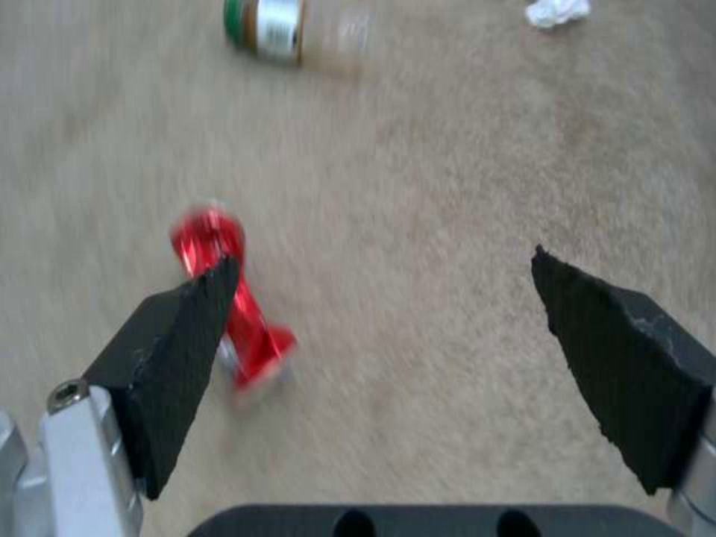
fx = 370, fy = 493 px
**What depth would a depth sensor at the camera report for pixel (340, 110)? Roughly is fine.**
Approx. 42 centimetres.

**I'd like the distance from the camera to pixel (417, 281). Roughly is fine.**
Approx. 34 centimetres.

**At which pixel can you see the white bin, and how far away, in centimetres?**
No white bin visible.

**Tell which is farther away: the crushed red can or pixel (161, 37).**
Pixel (161, 37).

